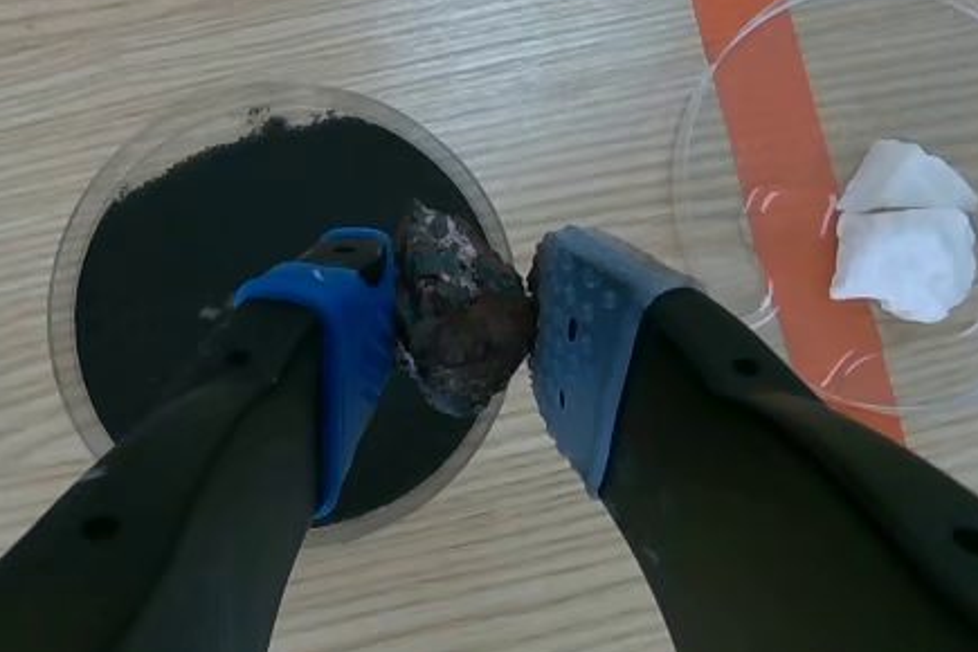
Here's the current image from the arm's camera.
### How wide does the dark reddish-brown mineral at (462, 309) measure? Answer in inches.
Approximately 0.9 in

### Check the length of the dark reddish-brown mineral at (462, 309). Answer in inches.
Approximately 1.3 in

